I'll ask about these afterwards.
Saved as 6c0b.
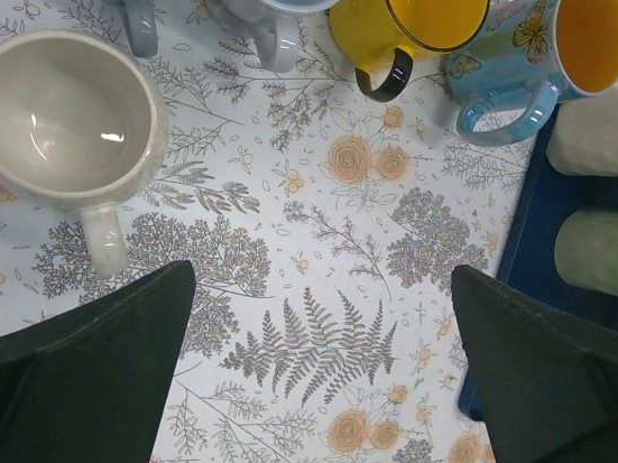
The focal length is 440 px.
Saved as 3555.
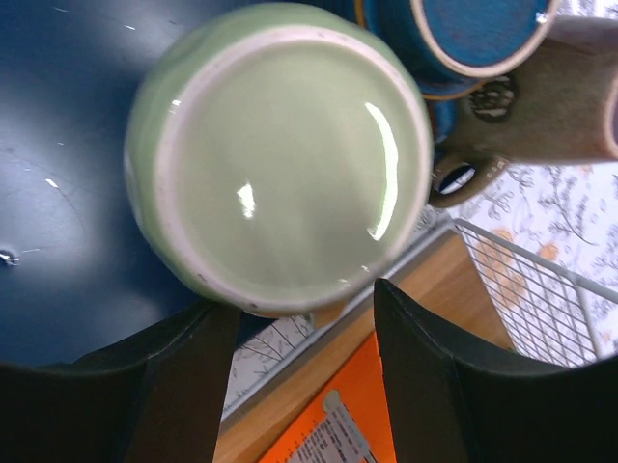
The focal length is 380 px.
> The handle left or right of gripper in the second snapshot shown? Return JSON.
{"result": "right"}
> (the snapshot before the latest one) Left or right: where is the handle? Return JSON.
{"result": "left"}
